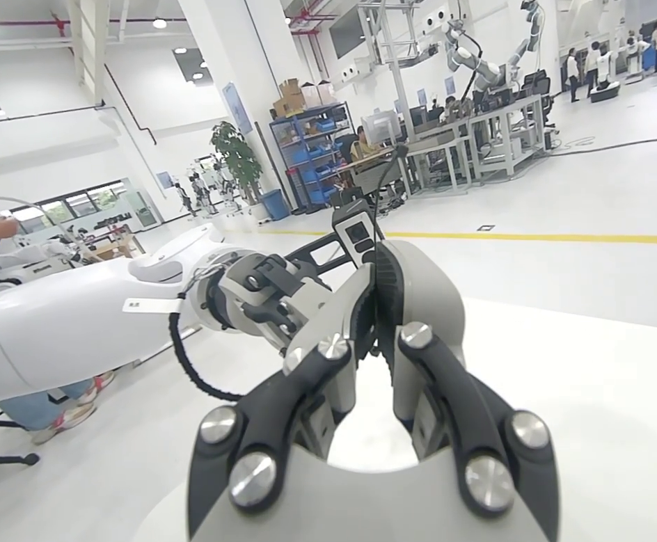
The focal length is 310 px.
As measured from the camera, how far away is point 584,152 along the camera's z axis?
322.6 cm

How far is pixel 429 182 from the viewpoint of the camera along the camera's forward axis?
4.200 meters

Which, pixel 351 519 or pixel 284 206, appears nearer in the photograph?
pixel 351 519

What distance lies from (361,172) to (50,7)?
579.4 centimetres

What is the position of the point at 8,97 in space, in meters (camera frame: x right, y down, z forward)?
(-5.102, -2.845, 5.791)

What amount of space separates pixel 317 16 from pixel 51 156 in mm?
5578

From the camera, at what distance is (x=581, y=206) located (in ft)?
7.169

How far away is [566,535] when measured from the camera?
24.4cm

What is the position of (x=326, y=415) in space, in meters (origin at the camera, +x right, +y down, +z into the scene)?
(0.000, 0.039, 0.085)

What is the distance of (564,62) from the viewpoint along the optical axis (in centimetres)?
464.2

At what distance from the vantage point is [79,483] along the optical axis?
1707 mm

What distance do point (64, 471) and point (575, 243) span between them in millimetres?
3167

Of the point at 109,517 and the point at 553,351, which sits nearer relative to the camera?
the point at 553,351

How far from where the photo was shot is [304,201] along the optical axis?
5.202m

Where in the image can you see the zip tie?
[379,197]

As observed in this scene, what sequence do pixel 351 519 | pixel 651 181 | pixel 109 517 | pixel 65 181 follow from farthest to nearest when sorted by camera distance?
pixel 65 181 → pixel 651 181 → pixel 109 517 → pixel 351 519

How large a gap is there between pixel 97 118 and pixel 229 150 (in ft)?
10.054

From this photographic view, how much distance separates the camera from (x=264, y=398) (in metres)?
0.079
